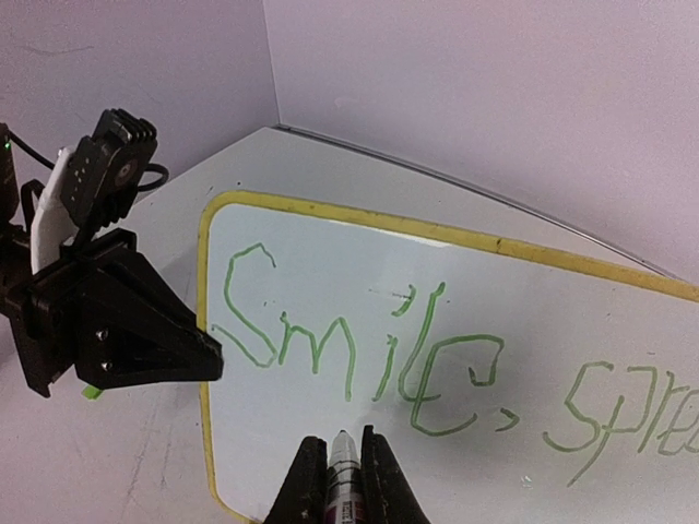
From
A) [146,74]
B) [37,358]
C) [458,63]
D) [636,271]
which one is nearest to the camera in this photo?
[636,271]

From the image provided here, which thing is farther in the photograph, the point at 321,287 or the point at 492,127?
the point at 492,127

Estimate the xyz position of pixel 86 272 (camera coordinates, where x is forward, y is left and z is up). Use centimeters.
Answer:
(16.0, 12.8, -0.5)

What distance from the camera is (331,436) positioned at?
0.16 meters

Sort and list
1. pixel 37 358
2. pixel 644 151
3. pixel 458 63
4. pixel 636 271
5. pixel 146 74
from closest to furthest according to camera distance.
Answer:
pixel 636 271 < pixel 37 358 < pixel 644 151 < pixel 458 63 < pixel 146 74

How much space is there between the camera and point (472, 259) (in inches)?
5.01

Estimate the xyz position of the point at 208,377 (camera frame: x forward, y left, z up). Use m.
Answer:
(0.176, 0.068, -0.058)

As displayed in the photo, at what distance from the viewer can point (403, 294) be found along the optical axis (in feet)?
0.46

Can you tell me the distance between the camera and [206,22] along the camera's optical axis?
493 mm

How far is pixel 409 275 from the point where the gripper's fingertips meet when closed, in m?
0.07

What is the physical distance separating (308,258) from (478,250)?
0.07 m

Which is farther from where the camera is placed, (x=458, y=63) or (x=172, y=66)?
(x=172, y=66)

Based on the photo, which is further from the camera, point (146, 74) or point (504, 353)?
point (146, 74)

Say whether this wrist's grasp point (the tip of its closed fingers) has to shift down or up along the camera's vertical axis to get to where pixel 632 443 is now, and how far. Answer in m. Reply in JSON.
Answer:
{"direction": "down", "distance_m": 0.027}

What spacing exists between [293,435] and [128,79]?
0.53 m

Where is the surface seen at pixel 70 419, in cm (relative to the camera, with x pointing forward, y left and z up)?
(27.6, 26.1, -15.1)

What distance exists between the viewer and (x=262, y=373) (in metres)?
0.17

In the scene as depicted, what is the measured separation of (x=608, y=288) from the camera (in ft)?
0.36

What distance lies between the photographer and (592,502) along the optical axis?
0.411ft

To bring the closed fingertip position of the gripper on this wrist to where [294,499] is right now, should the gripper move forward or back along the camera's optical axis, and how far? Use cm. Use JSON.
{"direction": "back", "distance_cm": 2.9}

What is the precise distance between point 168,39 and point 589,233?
2.213 feet

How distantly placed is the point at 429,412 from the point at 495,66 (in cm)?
42.7

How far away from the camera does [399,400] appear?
0.486 ft

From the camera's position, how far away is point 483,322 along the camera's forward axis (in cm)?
13.0

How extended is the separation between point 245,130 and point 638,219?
2.164ft

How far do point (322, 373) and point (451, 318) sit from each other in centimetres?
6.1

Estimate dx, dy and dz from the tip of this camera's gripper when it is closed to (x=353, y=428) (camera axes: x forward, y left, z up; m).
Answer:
(0.065, -0.003, -0.023)
